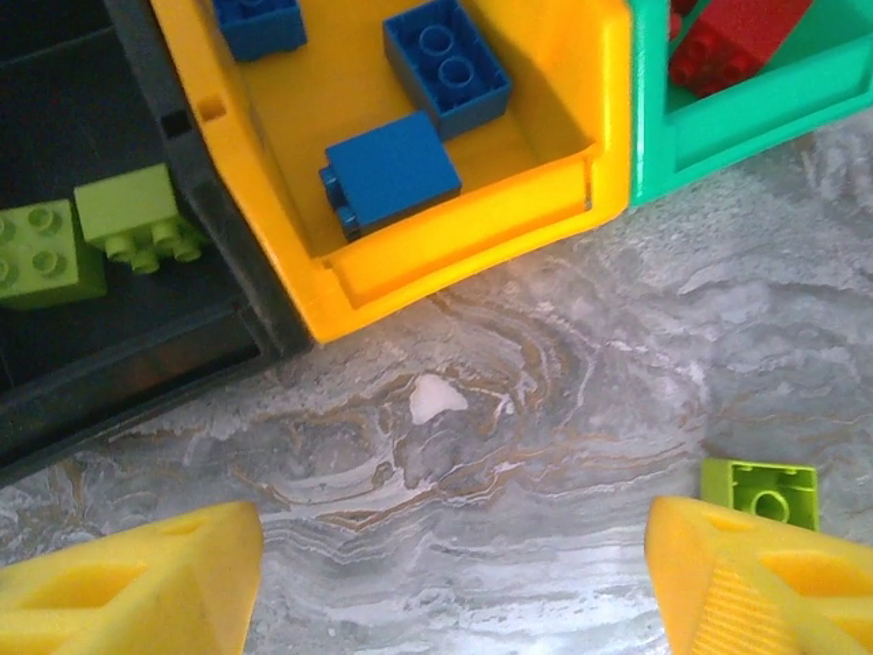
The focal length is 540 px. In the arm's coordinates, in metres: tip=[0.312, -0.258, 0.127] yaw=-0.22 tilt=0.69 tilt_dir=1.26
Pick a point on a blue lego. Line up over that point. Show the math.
Blue lego: at (438, 53)
Spot straight below the gripper: (429, 493)
Gap right in the image ≈ 0.001 m
Gap up in the image ≈ 0.161 m
Image right, in the arm's axes = (cos(yaw), sin(yaw)) = (cos(-0.22), sin(-0.22)) = (0.976, -0.218)
Image up, in the arm's axes = (-sin(yaw), cos(yaw)) = (0.218, 0.976)
Move = gap right · image right + gap up · image up = 0.001 · (0.976, -0.218) + 0.161 · (0.218, 0.976) = (0.036, 0.157) m
New position = tip + move = (0.312, -0.258) + (0.036, 0.157) = (0.348, -0.101) m
Length of the move = √(0.036² + 0.157²) = 0.161 m
Already lined up (within 0.02 m)? 0.161 ≥ 0.02, so no
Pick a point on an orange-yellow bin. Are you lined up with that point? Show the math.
Orange-yellow bin: at (543, 171)
Spot straight below the gripper: (429, 493)
Gap right in the image ≈ 0.035 m
Gap up in the image ≈ 0.104 m
Image right, in the arm's axes = (cos(yaw), sin(yaw)) = (cos(-0.22), sin(-0.22)) = (0.976, -0.218)
Image up, in the arm's axes = (-sin(yaw), cos(yaw)) = (0.218, 0.976)
Move = gap right · image right + gap up · image up = 0.035 · (0.976, -0.218) + 0.104 · (0.218, 0.976) = (0.057, 0.094) m
New position = tip + move = (0.312, -0.258) + (0.057, 0.094) = (0.369, -0.164) m
Length of the move = √(0.057² + 0.094²) = 0.110 m
Lined up (within 0.02 m)? 0.110 ≥ 0.02, so no
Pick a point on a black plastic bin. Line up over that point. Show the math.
Black plastic bin: at (92, 98)
Spot straight below the gripper: (429, 493)
Gap right in the image ≈ -0.140 m
Gap up in the image ≈ 0.156 m
Image right, in the arm's axes = (cos(yaw), sin(yaw)) = (cos(-0.22), sin(-0.22)) = (0.976, -0.218)
Image up, in the arm's axes = (-sin(yaw), cos(yaw)) = (0.218, 0.976)
Move = gap right · image right + gap up · image up = -0.140 · (0.976, -0.218) + 0.156 · (0.218, 0.976) = (-0.103, 0.183) m
New position = tip + move = (0.312, -0.258) + (-0.103, 0.183) = (0.209, -0.075) m
Length of the move = √((-0.103)² + 0.183²) = 0.210 m
Already lined up (within 0.02 m)? 0.210 ≥ 0.02, so no
